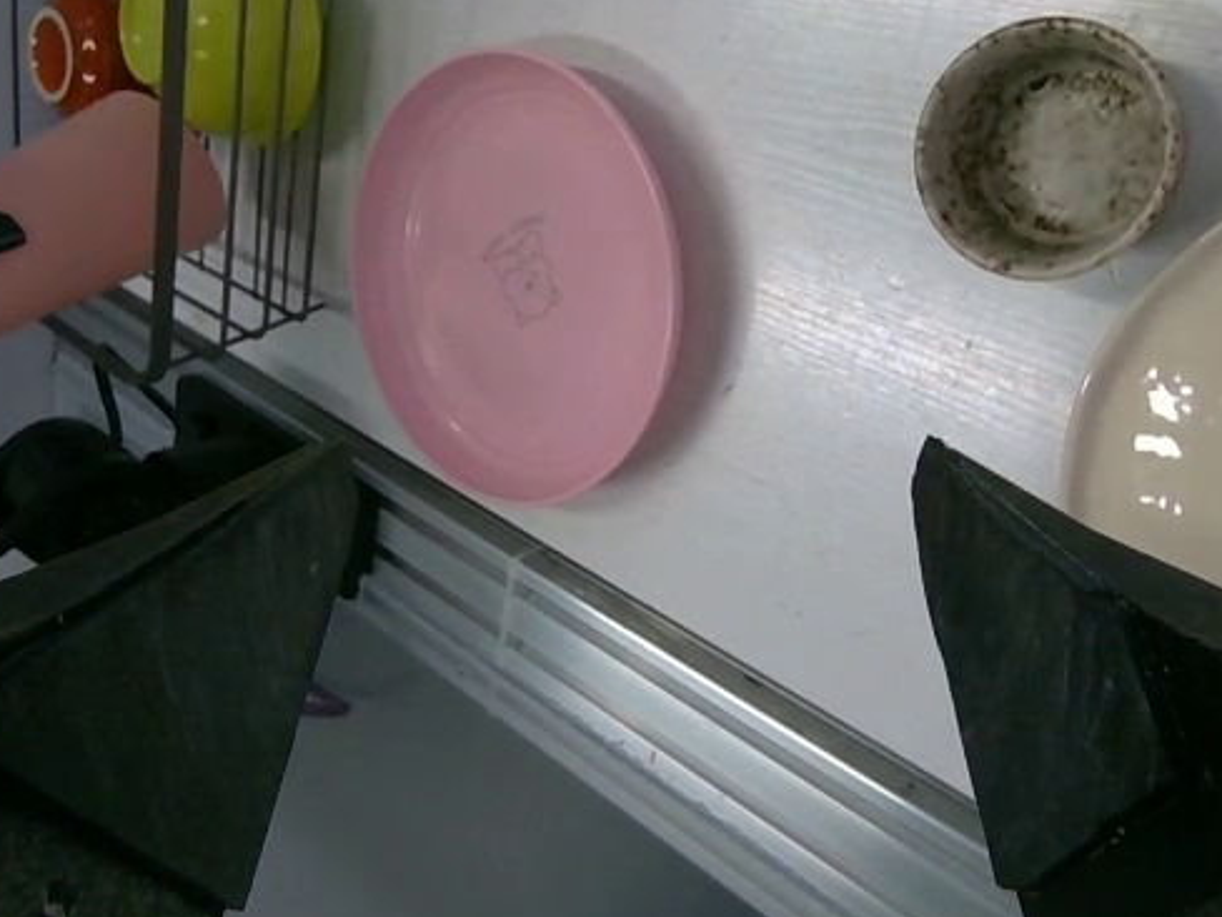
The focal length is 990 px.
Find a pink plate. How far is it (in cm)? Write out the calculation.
Pixel: (519, 299)
Edges: (517, 53), (517, 499)
Span in pixels = 499 - 53 = 446 px
True span ≈ 19.4 cm
Depth = focal length × true span / span in pixels = 990 × 19.4 / 446 = 43.1 cm
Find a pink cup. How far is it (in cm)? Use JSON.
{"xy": [78, 186], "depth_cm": 43.7}
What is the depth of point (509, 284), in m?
0.453
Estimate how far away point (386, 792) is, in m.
0.570
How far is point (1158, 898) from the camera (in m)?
0.077
